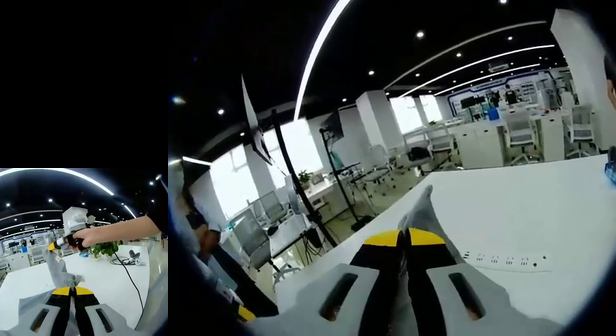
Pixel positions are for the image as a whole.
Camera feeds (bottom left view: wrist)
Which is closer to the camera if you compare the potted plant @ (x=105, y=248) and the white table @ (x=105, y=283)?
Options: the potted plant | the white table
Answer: the white table
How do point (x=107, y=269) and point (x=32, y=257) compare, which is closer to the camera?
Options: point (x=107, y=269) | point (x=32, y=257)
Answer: point (x=107, y=269)
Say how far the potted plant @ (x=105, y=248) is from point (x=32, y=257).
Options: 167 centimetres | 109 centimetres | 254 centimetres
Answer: 254 centimetres
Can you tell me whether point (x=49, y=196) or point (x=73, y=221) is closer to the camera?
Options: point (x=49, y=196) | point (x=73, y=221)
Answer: point (x=73, y=221)
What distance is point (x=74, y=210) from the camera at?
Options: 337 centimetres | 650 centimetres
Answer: 337 centimetres
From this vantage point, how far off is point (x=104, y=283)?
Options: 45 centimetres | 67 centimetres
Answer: 45 centimetres
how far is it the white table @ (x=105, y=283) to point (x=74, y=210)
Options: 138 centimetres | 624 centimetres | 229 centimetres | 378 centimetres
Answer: 378 centimetres
